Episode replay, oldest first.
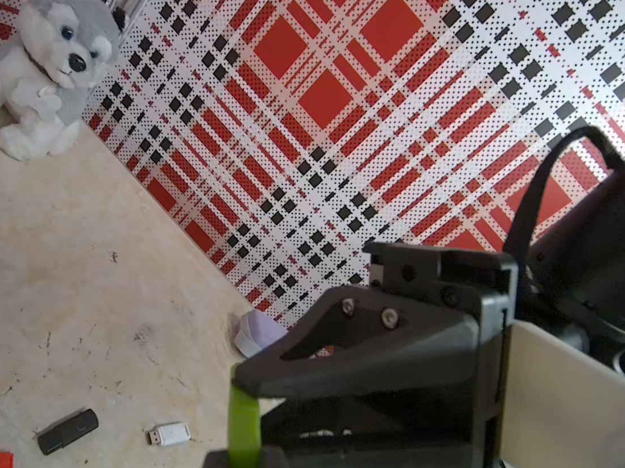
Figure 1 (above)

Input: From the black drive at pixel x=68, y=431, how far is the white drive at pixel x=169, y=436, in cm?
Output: 11.5 centimeters
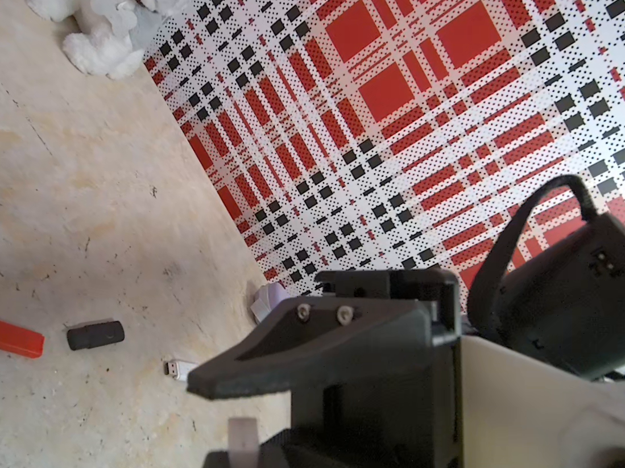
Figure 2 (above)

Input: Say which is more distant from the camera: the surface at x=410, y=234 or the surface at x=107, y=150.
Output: the surface at x=410, y=234
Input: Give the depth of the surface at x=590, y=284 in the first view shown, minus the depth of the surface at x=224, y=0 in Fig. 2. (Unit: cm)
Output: -52.6 centimeters
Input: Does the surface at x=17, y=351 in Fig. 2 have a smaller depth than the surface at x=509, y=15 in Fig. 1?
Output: yes
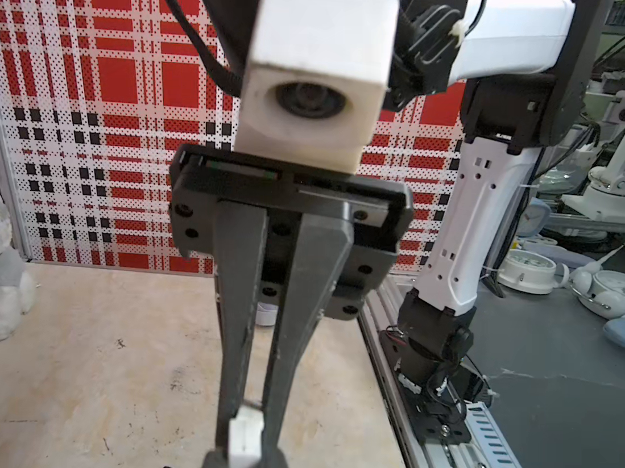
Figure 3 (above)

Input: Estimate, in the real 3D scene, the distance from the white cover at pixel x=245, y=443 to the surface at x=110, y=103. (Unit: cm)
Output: 74.3 centimeters
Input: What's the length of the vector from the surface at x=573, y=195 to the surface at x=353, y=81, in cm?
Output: 163.9 centimeters
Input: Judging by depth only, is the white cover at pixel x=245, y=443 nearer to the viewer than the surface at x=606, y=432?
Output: yes
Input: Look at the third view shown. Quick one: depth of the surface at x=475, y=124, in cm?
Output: 46.1 centimeters
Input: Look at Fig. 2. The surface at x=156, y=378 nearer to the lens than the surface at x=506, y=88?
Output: yes
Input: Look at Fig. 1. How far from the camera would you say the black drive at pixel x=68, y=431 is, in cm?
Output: 30.2 centimeters
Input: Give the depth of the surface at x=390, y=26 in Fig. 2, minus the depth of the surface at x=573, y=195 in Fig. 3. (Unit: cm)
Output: -78.5 centimeters
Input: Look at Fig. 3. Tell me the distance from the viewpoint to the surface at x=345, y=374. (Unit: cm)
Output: 59.8 centimeters
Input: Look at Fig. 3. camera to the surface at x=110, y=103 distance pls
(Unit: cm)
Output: 67.4 centimeters
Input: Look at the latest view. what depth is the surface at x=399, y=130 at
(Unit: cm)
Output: 77.8 centimeters
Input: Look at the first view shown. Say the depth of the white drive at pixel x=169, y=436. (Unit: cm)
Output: 39.0 centimeters
